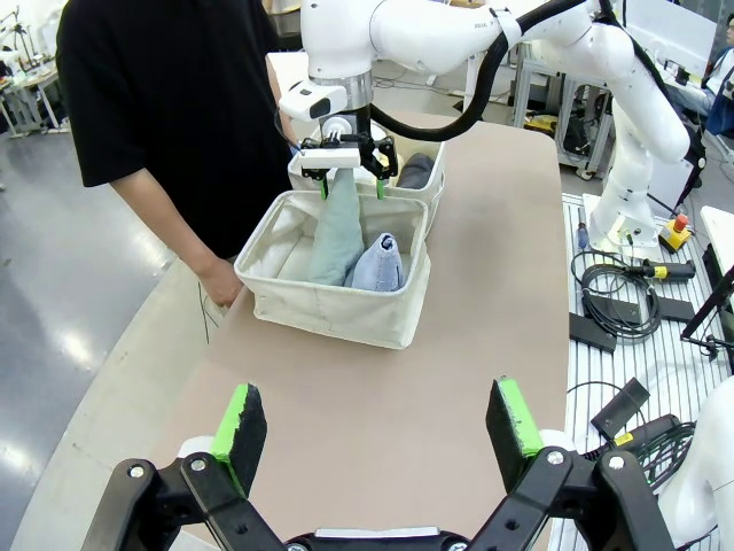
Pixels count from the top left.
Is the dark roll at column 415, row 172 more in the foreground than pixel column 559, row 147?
Yes
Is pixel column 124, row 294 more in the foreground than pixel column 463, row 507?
No
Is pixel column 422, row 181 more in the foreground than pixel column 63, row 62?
No
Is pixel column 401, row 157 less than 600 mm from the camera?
No
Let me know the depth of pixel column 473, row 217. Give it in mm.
The depth of pixel column 473, row 217 is 861 mm.
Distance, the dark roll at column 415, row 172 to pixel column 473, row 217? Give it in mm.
From the dark roll at column 415, row 172 to pixel column 473, row 217 it is 155 mm.
